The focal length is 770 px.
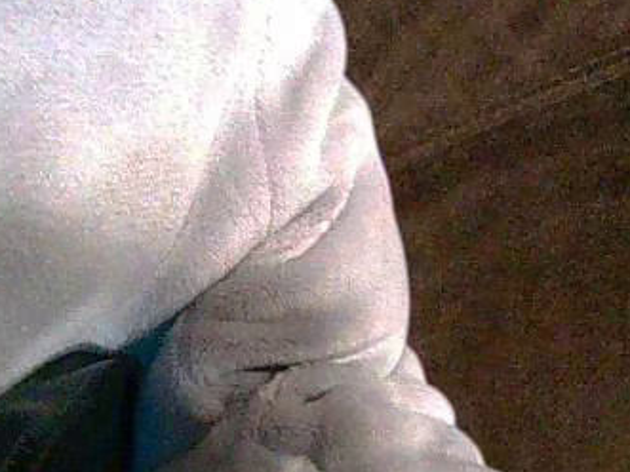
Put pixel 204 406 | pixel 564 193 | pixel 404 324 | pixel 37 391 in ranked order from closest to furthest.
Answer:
pixel 37 391 → pixel 204 406 → pixel 404 324 → pixel 564 193

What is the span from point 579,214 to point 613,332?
0.184ft

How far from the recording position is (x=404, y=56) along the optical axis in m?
0.376

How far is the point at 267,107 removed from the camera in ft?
0.345

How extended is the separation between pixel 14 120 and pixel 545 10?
1.021 feet

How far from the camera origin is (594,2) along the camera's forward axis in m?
0.341

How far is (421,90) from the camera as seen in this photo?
14.83 inches

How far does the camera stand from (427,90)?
375mm

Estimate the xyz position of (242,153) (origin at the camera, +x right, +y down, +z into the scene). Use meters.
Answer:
(-0.010, -0.011, 0.103)

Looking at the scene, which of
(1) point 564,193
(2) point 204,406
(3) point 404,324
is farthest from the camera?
(1) point 564,193

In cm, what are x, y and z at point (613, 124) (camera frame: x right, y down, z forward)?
(13.1, -4.8, 33.8)

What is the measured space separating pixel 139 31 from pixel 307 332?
0.047 metres

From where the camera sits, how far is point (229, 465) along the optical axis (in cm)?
9.9

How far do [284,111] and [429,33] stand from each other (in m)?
0.278

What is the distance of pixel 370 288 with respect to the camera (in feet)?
0.387

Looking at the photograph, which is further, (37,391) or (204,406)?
(204,406)

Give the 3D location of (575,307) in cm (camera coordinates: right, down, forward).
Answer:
(11.2, 3.1, 32.5)

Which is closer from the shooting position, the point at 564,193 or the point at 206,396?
the point at 206,396

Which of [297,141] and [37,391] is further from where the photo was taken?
[297,141]

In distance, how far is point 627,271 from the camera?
1.045ft

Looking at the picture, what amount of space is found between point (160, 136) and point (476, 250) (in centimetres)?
28.5

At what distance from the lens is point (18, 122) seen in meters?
0.082
